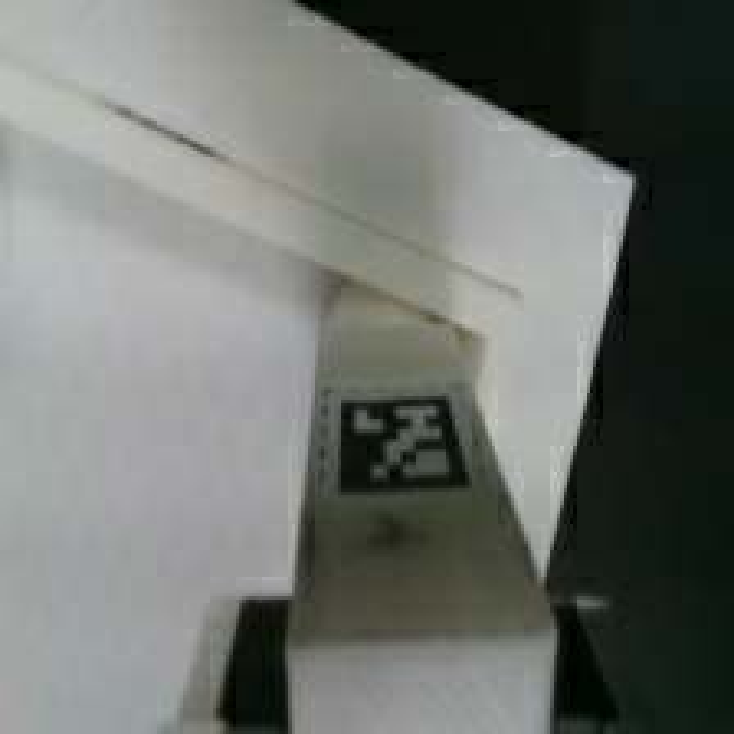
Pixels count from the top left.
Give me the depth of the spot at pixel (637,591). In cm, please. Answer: 17.1
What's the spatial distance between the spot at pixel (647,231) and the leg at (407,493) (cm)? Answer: 11.0
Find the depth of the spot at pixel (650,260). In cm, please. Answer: 15.0
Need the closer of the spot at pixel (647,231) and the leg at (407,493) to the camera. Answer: leg at (407,493)
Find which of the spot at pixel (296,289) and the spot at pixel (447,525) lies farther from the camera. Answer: spot at pixel (296,289)
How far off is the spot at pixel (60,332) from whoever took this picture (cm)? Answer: 14.2
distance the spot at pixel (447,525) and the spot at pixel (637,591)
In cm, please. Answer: 13.3
